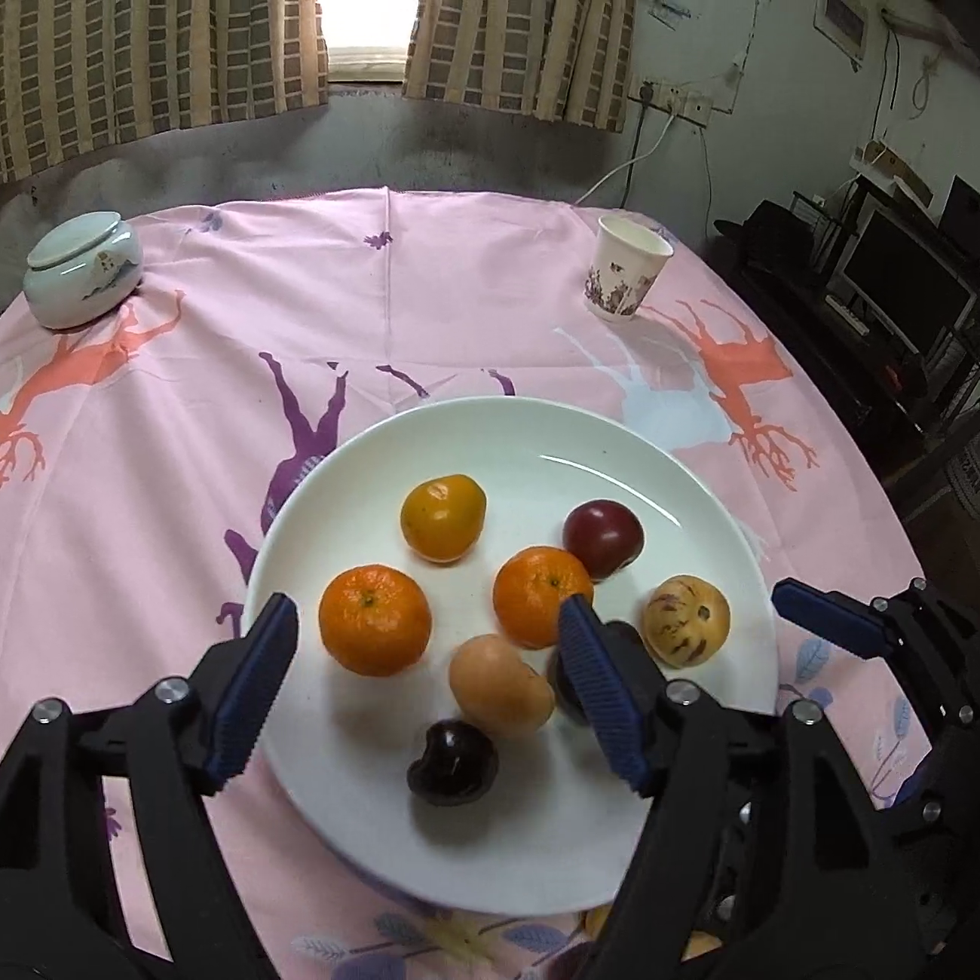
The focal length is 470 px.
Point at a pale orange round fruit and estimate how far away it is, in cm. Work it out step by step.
Pixel: (373, 614)
Edges: (319, 620), (431, 620)
Apparent size = 431 - 319 = 112 px
True size ≈ 4.4 cm
Distance from the camera = focal length * true size / apparent size = 470 * 4.4 / 112 = 18.5 cm
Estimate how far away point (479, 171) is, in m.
0.895
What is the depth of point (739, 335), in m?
0.381
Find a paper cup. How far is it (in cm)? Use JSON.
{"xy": [629, 260], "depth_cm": 33.3}
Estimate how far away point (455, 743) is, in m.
0.152
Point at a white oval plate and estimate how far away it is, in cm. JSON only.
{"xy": [549, 842], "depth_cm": 14.6}
